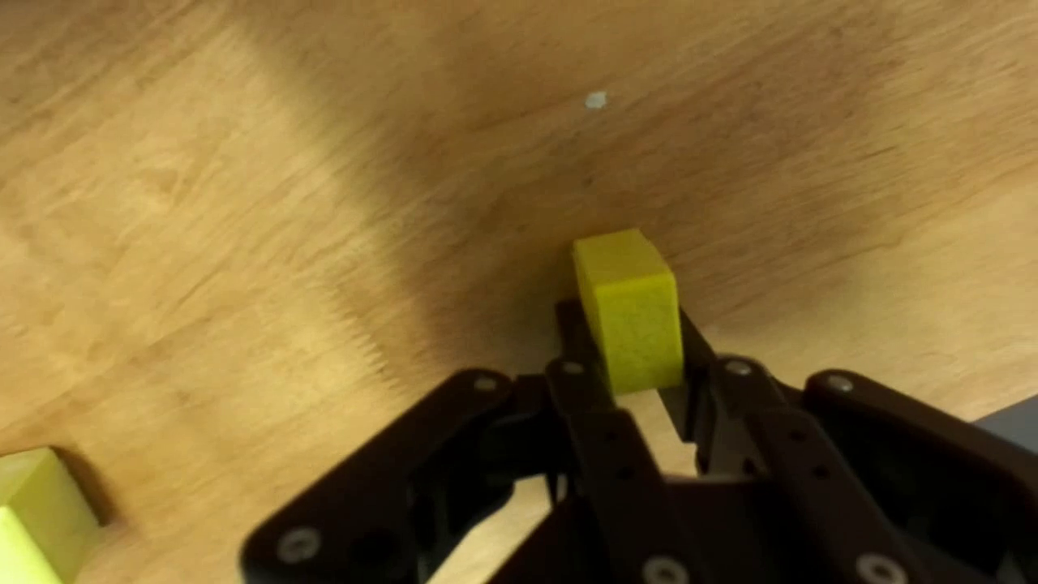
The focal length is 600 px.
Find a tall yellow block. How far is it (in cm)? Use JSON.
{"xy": [636, 315], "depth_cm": 13.3}
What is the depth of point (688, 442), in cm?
14.3
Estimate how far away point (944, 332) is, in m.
0.176
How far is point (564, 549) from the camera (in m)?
0.082
